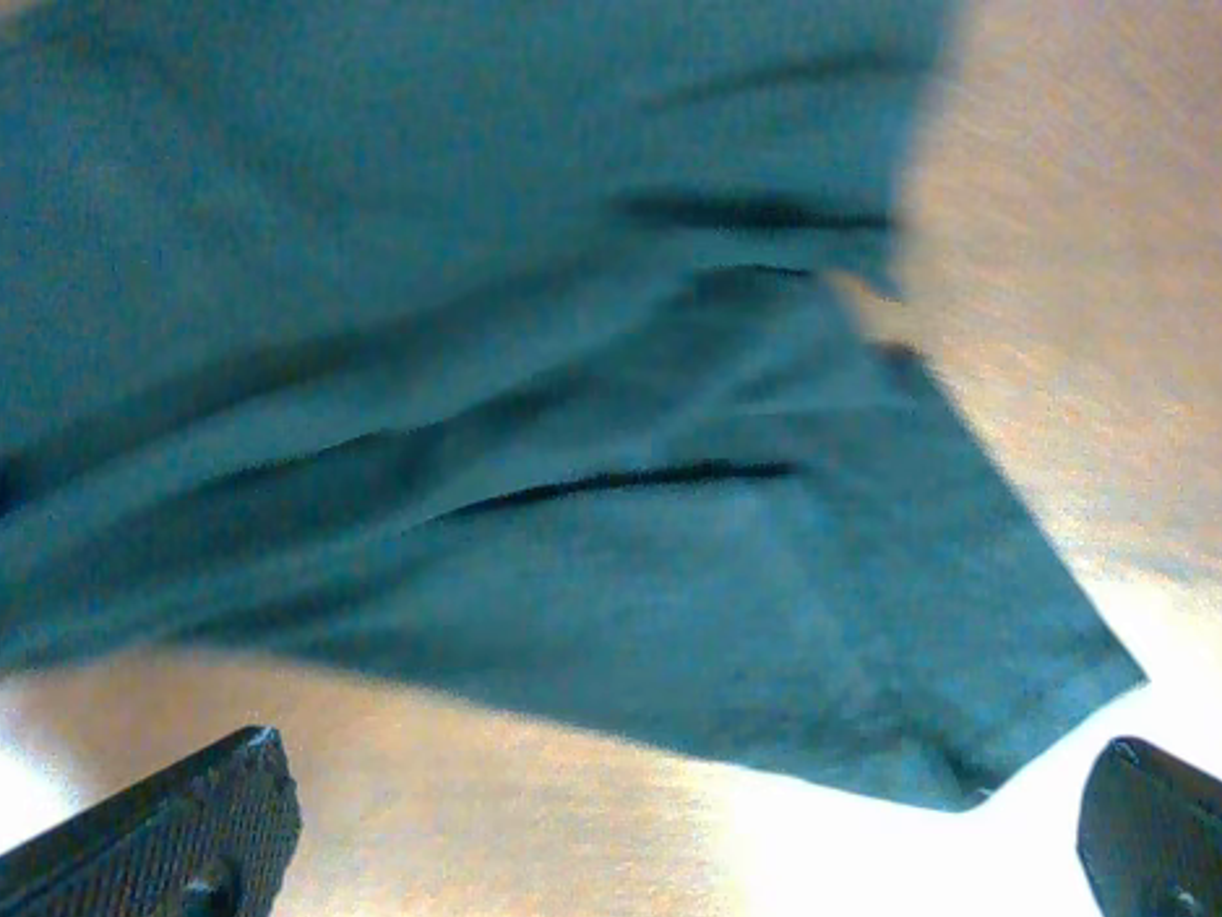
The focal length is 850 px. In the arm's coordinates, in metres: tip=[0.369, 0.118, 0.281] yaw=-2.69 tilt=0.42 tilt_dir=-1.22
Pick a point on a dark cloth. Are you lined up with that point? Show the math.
Dark cloth: at (384, 381)
Where the gripper would land: (659, 533)
Gap right in the image ~ -0.125 m
Gap up in the image ~ 0.068 m
Image right, in the arm's axes = (cos(yaw), sin(yaw)) = (cos(-2.69), sin(-2.69)) = (-0.900, -0.436)
Image up, in the arm's axes = (-sin(yaw), cos(yaw)) = (0.436, -0.900)
Move = gap right * image right + gap up * image up = -0.125 * (-0.900, -0.436) + 0.068 * (0.436, -0.900) = (0.142, -0.007) m
Target = tip + move = (0.369, 0.118) + (0.142, -0.007) = (0.511, 0.111) m
Length of the move = sqrt(0.142**2 + (-0.007)**2) = 0.142 m
Lined up (within 0.02 m)? 0.142 >= 0.02, so no
